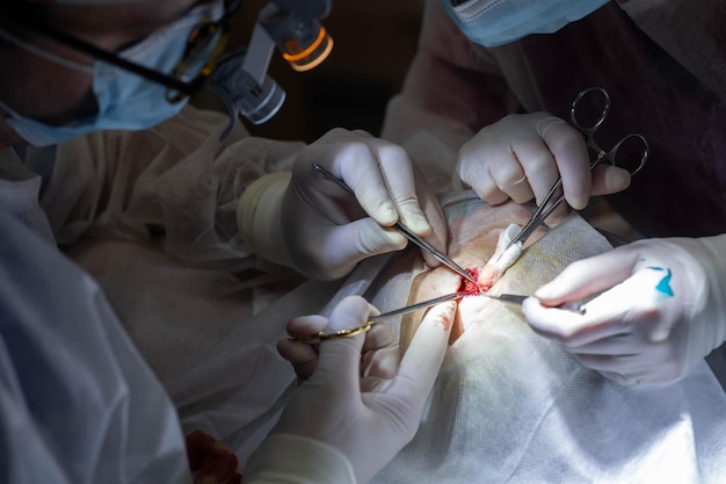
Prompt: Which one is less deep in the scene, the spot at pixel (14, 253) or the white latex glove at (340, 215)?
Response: The spot at pixel (14, 253)

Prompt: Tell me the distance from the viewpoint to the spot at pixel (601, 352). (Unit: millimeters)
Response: 813 mm

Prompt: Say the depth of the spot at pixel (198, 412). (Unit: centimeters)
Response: 92.0 cm

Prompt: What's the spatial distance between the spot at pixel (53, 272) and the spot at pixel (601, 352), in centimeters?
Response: 37.9 cm

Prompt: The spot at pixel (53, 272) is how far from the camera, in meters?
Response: 0.735 m

